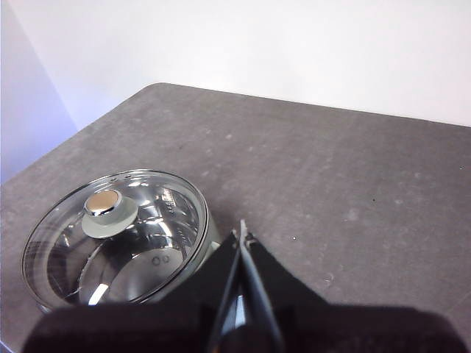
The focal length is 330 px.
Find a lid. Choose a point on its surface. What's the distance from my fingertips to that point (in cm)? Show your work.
Where the fingertips would meet: pixel (241, 239), depth ≈ 13.4 cm
Lid: pixel (147, 198), depth ≈ 53.6 cm
Ahead = object depth - fingertip depth = 53.6 - 13.4 = 40.2 cm
Right of the fingertips ≈ -15.2 cm
Down from the fingertips ≈ 1.1 cm
Total distance = √(ahead² + right² + down²) = √(40.2² + (-15.2)² + 1.1²) = 43.0 cm
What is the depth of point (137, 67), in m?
1.133
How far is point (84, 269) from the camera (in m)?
0.505
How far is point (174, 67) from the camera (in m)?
1.052
